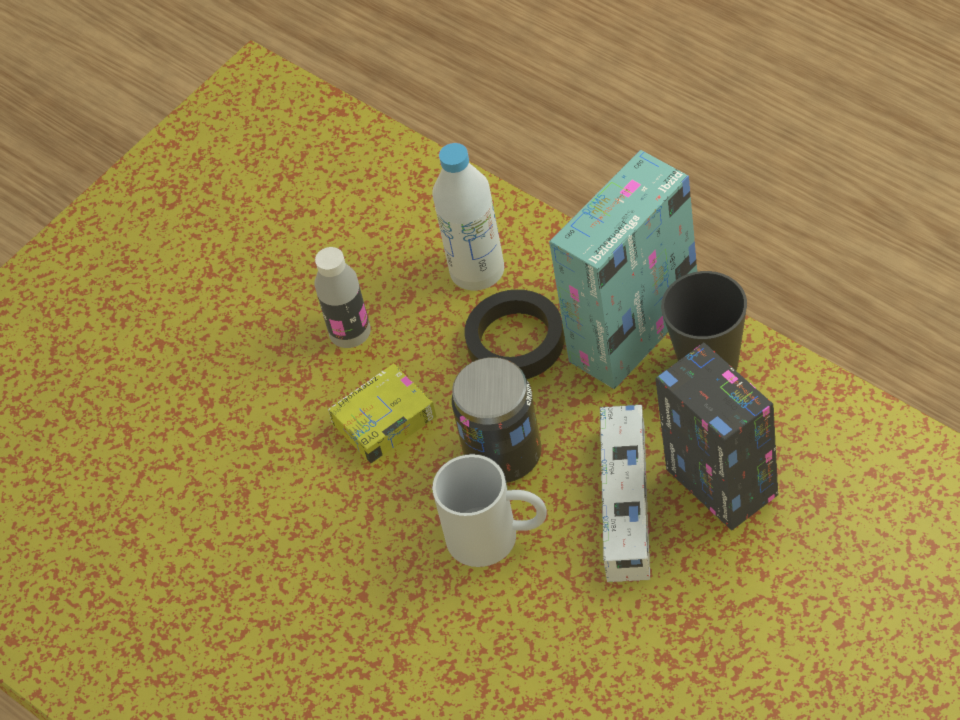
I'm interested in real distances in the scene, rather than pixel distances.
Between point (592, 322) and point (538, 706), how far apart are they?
0.403 m

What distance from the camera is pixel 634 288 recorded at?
2.506 meters

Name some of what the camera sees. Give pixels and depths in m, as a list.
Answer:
- box (718, 435): 2.339 m
- mug (479, 510): 2.512 m

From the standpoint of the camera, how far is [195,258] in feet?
9.080

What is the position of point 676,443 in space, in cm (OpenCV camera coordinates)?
(19.7, 8.4, 244.6)

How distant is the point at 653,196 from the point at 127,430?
62.8 cm

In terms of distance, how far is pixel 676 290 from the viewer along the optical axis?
99.87 inches

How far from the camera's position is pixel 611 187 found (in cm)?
248.2

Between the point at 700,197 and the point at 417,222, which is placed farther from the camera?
the point at 700,197

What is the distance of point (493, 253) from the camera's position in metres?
2.656

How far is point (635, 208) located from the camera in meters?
2.461

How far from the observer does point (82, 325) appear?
8.958 feet

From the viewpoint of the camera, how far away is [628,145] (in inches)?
146.41

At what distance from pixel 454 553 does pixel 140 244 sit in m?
0.581

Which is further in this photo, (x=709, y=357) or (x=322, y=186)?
(x=322, y=186)

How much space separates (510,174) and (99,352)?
45.12 inches

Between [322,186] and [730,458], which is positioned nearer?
[730,458]

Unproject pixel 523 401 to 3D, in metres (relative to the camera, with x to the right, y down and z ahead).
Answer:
(0.044, 0.042, 2.451)
